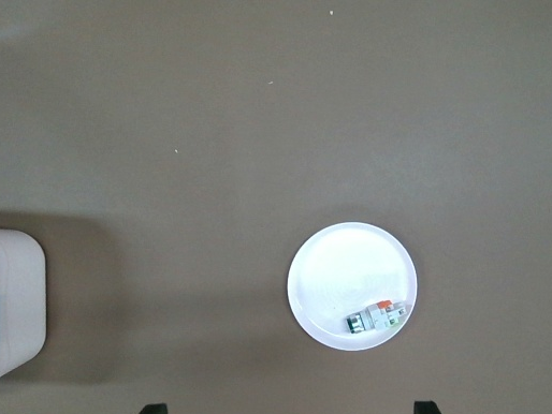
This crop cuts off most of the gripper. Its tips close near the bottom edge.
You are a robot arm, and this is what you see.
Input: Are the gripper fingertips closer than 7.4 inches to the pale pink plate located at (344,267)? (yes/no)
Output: No.
